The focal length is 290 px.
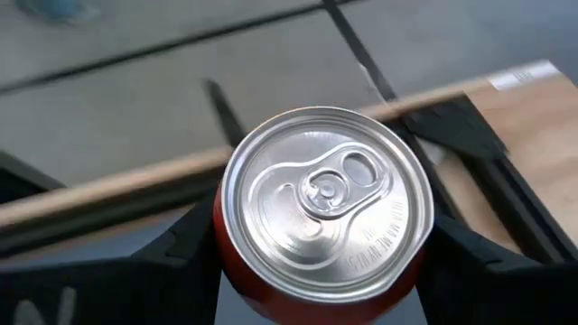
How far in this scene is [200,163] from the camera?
220 millimetres

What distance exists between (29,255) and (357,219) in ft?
0.790

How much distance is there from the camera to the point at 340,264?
0.230ft

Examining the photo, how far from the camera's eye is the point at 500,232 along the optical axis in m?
0.181

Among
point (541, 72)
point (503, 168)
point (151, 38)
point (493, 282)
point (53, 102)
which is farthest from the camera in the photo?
point (151, 38)

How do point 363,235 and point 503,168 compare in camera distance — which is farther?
point 503,168

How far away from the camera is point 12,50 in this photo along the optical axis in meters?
1.574

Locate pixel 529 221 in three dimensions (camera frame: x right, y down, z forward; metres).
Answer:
(0.141, 0.034, 0.171)

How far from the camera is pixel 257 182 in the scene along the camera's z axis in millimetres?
78

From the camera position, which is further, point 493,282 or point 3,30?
point 3,30

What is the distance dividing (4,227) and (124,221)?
8.4 cm

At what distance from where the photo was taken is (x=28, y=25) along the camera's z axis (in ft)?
5.502

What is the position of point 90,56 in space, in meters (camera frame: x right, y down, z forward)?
(-1.060, -0.564, 1.518)

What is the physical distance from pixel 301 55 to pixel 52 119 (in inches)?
46.74

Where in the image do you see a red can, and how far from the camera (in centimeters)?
[322,203], 7.4 centimeters

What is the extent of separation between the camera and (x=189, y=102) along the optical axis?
4.336 ft

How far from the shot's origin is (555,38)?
4.564 ft

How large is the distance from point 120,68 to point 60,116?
35.7 cm
